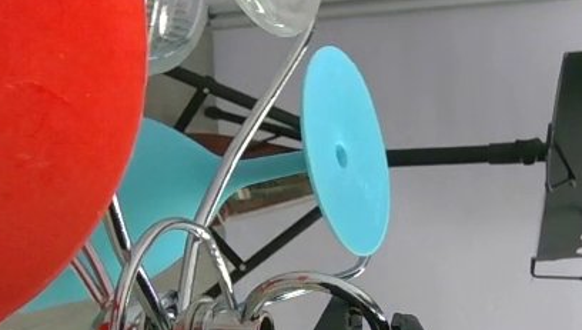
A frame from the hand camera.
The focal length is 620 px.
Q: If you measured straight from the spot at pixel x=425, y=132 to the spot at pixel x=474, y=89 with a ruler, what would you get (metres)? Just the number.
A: 0.092
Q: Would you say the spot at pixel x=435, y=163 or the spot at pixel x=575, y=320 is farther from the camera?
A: spot at pixel x=575, y=320
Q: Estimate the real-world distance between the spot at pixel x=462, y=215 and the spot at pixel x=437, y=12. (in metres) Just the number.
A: 0.291
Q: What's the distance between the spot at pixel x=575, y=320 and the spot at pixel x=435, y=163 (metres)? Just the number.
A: 0.397
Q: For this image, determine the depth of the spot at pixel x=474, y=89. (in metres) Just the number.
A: 0.866
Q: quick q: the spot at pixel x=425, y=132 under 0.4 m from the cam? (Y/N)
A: N
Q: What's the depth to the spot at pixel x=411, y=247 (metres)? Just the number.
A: 0.893
